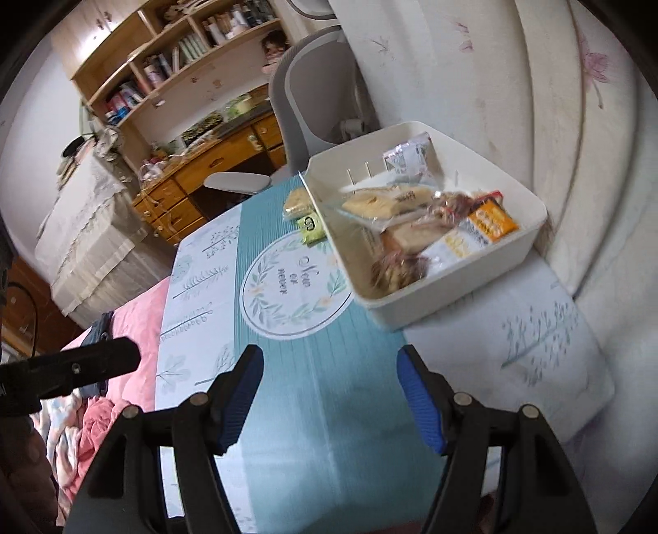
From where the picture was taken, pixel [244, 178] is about 60.4 centimeters away.
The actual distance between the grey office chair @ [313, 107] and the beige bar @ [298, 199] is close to 27.0 centimeters.
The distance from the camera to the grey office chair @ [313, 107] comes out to 49.6 centimeters.
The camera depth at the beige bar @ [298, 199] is 45.0 centimeters.
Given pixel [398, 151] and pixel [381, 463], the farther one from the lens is pixel [398, 151].
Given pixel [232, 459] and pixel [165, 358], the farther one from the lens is pixel [165, 358].
